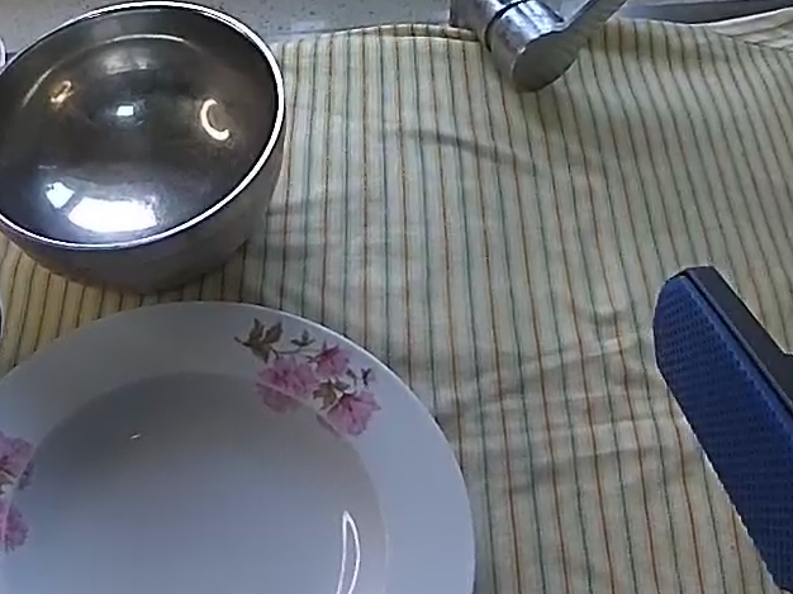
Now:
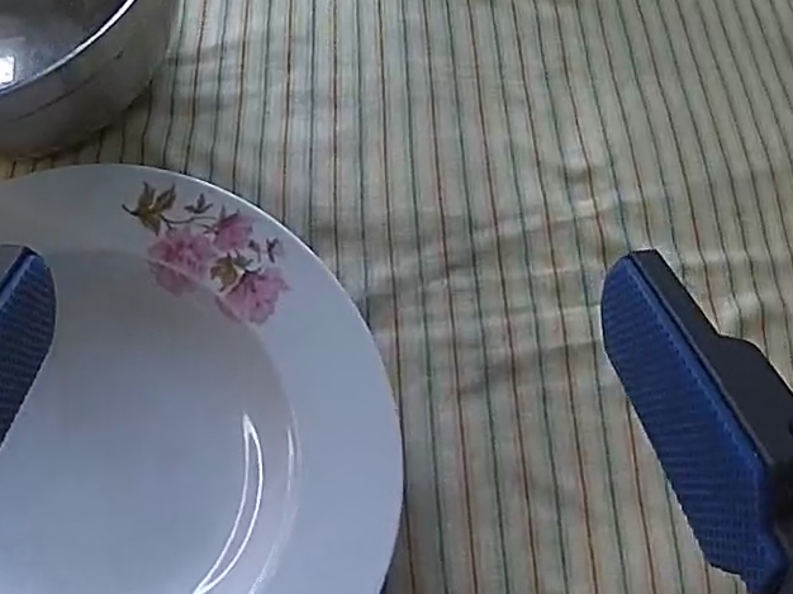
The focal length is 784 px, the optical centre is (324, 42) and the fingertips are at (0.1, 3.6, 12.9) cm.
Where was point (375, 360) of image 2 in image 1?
[453, 464]
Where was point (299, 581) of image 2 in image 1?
out of view
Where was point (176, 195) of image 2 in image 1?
[283, 330]
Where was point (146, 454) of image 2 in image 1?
[253, 541]
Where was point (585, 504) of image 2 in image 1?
[612, 578]
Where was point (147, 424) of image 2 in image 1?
[254, 517]
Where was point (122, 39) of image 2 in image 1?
[244, 202]
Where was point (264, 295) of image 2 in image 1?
[359, 413]
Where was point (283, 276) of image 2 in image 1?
[374, 398]
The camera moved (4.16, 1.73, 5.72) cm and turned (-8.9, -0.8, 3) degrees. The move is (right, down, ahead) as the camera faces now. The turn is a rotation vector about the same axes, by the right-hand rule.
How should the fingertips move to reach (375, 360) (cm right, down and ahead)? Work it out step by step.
Match in image 1: (453, 464)
Lens distortion: too large to triangulate
Depth ≈ 21.2 cm
Right of the camera ≈ 1.5 cm
Down from the camera ≈ 9.2 cm
Offset = (right, down, depth) − fingertips = (1.5, 9.2, 21.2) − (0.1, 3.6, 12.9) = (1.4, 5.6, 8.3) cm
Between the fingers? no
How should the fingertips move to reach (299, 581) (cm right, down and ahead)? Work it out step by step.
Match in image 1: out of view, so can't triangulate
Depth ≈ 17.7 cm
Right of the camera ≈ -0.7 cm
Down from the camera ≈ 14.7 cm
Offset = (right, down, depth) − fingertips = (-0.7, 14.7, 17.7) − (0.1, 3.6, 12.9) = (-0.8, 11.1, 4.8) cm
Between the fingers? no
